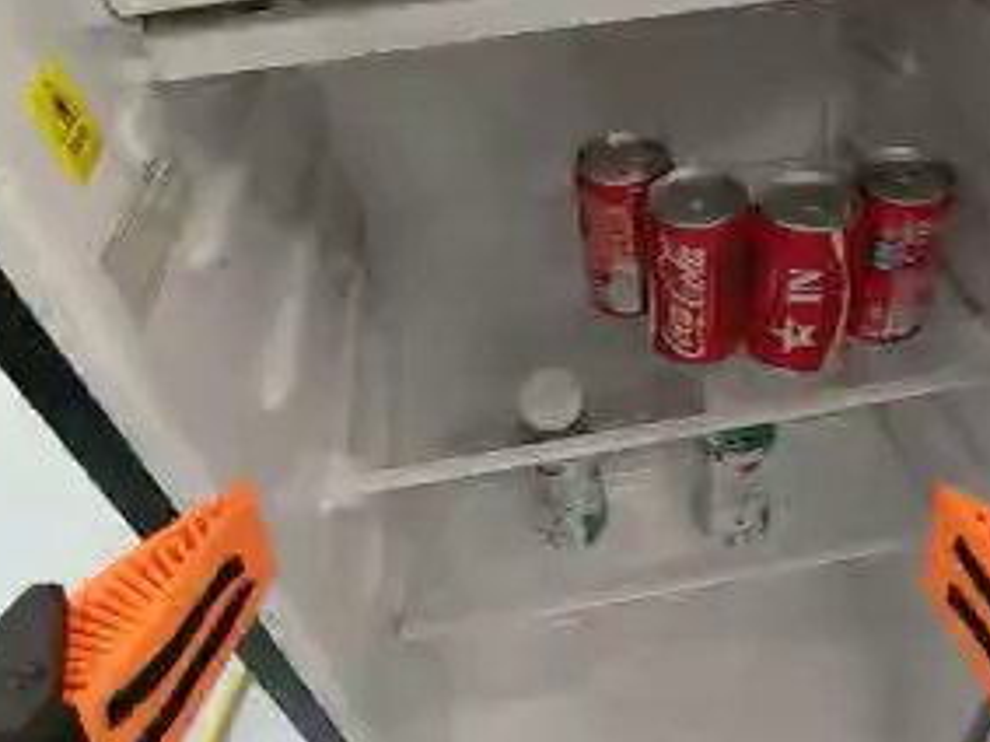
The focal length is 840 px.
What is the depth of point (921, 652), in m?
0.678
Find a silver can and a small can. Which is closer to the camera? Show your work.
Silver can: at (571, 488), depth ≈ 56.7 cm
Small can: at (617, 166), depth ≈ 47.5 cm
Depths: 47.5 < 56.7
Closer: small can
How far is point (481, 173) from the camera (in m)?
0.637
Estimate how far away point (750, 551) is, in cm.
60.5
